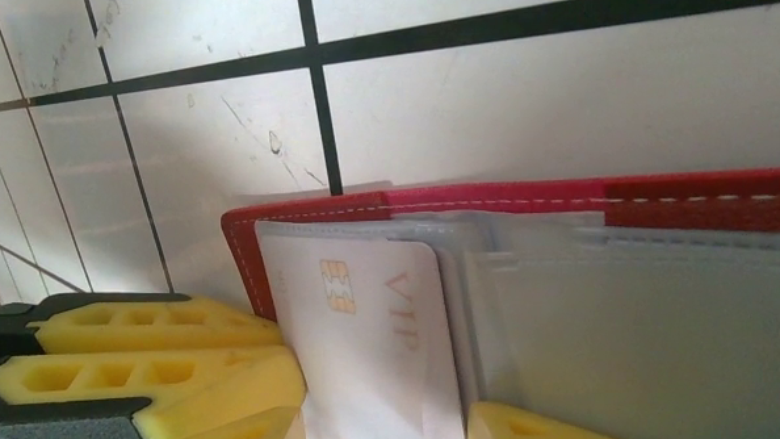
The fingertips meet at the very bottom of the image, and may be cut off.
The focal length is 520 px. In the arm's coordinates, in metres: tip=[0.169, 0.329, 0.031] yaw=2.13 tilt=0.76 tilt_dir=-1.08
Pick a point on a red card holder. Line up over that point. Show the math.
Red card holder: at (751, 199)
Going straight down, the gripper lands at: (422, 402)
Offset right in the image ~ 0.041 m
Offset up in the image ~ 0.049 m
Image right, in the arm's axes = (cos(yaw), sin(yaw)) = (cos(2.13), sin(2.13)) = (-0.531, 0.848)
Image up, in the arm's axes = (-sin(yaw), cos(yaw)) = (-0.848, -0.531)
Move = offset right * image right + offset up * image up = 0.041 * (-0.531, 0.848) + 0.049 * (-0.848, -0.531) = (-0.063, 0.009) m
Target = tip + move = (0.169, 0.329) + (-0.063, 0.009) = (0.106, 0.338) m
Distance to move = sqrt((-0.063)**2 + 0.009**2) = 0.064 m
Lined up already (within 0.02 m)? 0.064 >= 0.02, so no
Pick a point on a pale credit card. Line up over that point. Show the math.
Pale credit card: at (357, 304)
Going straight down, the gripper lands at: (422, 402)
Offset right in the image ~ -0.018 m
Offset up in the image ~ 0.015 m
Image right, in the arm's axes = (cos(yaw), sin(yaw)) = (cos(2.13), sin(2.13)) = (-0.531, 0.848)
Image up, in the arm's axes = (-sin(yaw), cos(yaw)) = (-0.848, -0.531)
Move = offset right * image right + offset up * image up = -0.018 * (-0.531, 0.848) + 0.015 * (-0.848, -0.531) = (-0.003, -0.023) m
Target = tip + move = (0.169, 0.329) + (-0.003, -0.023) = (0.166, 0.306) m
Distance to move = sqrt((-0.003)**2 + (-0.023)**2) = 0.023 m
Lined up already (within 0.02 m)? 0.023 >= 0.02, so no
